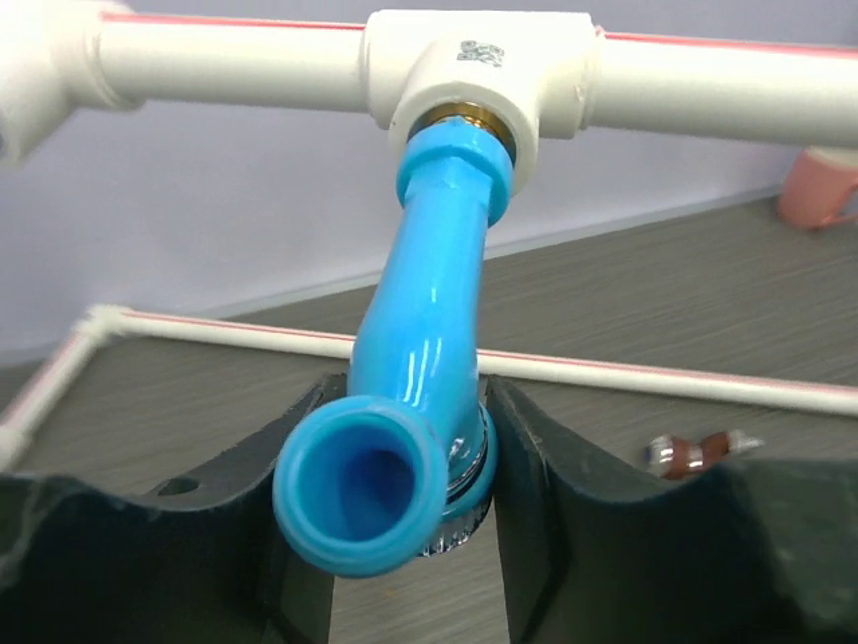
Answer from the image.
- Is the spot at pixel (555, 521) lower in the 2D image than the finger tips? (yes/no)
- Yes.
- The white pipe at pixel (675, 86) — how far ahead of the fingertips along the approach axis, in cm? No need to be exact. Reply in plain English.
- Ignoring sideways offset, the white pipe at pixel (675, 86) is ahead of the fingertips along the gripper's axis by 6 centimeters.
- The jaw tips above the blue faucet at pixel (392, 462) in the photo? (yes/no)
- Yes.
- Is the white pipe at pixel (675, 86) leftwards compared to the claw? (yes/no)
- No
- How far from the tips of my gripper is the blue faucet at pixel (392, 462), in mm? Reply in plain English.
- The Euclidean distance from the gripper fingertips to the blue faucet at pixel (392, 462) is 78 millimeters.
